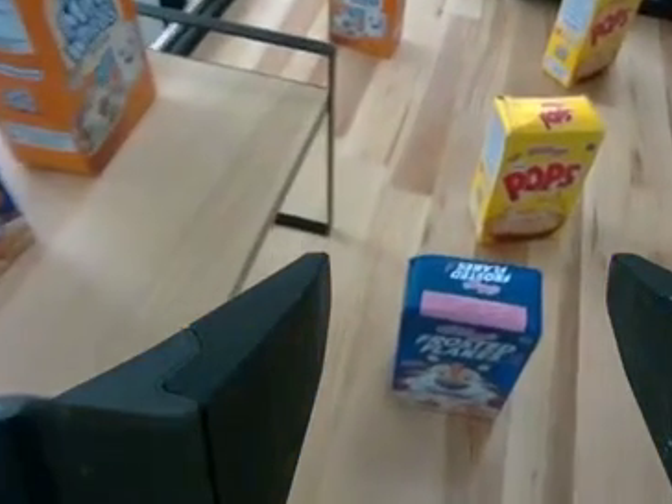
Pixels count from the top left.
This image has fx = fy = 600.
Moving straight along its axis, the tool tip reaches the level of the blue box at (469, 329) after 17.1 centimeters.
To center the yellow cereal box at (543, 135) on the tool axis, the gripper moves 7.2 centimeters right and 5.8 centimeters down.
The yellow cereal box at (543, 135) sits 31.7 centimeters from the gripper's fingertips.
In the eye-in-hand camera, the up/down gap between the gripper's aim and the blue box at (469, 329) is 12.6 centimeters down.
